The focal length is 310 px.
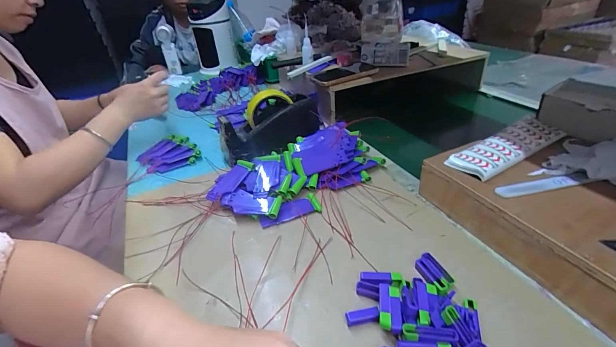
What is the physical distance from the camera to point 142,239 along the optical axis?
16.92 inches

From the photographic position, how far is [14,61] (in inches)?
26.36

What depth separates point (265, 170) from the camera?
1.661 feet

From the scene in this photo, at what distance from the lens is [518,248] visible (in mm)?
341

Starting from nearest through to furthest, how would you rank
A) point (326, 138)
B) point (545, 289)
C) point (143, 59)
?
point (545, 289) → point (326, 138) → point (143, 59)

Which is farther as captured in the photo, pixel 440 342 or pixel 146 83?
pixel 146 83

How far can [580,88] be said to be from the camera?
0.480 meters

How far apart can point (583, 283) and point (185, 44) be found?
1.514 m

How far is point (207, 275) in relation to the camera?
0.373 m

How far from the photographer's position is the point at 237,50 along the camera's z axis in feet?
3.587

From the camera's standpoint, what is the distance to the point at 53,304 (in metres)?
0.252

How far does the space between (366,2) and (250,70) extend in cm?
38.6

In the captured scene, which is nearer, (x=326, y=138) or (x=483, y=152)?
(x=483, y=152)

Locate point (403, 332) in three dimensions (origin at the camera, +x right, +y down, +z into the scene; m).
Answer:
(0.087, 0.145, 0.284)

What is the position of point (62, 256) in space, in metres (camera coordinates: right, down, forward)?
(-0.229, 0.077, 0.289)

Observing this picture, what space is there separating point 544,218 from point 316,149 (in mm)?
323

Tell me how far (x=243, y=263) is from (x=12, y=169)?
434mm

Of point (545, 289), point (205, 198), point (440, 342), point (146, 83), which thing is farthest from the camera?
point (146, 83)

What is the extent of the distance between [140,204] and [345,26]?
81.3 centimetres

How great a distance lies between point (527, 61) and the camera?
3.177ft

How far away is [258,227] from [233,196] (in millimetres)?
69

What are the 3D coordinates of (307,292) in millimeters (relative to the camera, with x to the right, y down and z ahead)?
(0, 132, 343)

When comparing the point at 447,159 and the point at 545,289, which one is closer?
the point at 545,289
